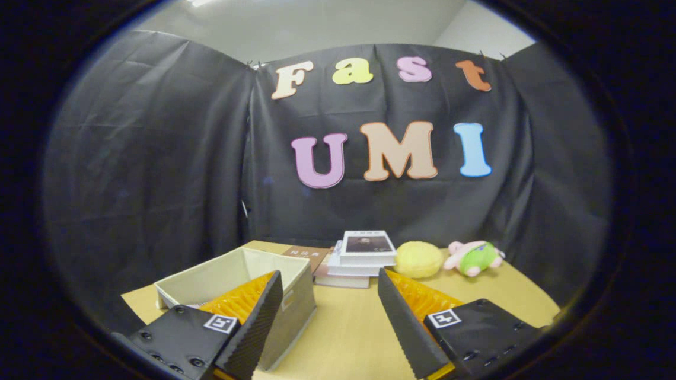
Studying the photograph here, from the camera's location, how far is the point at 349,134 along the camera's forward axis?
105.0cm

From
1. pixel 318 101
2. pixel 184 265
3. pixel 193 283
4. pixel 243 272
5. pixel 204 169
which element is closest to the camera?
pixel 193 283

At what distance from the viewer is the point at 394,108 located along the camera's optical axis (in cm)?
97.8

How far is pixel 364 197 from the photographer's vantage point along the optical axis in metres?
1.046

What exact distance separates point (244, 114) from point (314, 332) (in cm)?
139.2

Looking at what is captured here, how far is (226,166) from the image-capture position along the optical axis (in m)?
1.007

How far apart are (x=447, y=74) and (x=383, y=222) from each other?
1144mm

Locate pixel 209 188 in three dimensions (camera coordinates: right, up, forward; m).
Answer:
(-0.709, 0.020, 0.906)

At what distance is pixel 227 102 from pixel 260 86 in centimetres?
33.5

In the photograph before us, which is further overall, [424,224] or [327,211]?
[327,211]

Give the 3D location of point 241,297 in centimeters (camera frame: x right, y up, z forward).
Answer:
(-6.0, -7.6, 9.3)

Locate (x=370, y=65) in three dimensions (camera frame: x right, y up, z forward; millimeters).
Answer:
(217, 922, 995)

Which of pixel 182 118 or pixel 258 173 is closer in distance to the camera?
pixel 182 118

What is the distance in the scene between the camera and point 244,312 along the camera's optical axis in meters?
0.076

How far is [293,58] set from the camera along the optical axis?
113.5 centimetres

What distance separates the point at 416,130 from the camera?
95.0 centimetres

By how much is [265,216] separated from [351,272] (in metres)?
0.791

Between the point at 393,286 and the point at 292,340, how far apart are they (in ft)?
1.060

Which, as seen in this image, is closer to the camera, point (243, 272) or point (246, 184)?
point (243, 272)

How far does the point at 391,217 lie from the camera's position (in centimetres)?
100.6

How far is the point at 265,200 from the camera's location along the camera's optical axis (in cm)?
114.1

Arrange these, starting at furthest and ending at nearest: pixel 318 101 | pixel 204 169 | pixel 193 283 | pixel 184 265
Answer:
pixel 318 101 > pixel 204 169 > pixel 184 265 > pixel 193 283

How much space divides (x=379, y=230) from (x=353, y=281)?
54.4cm
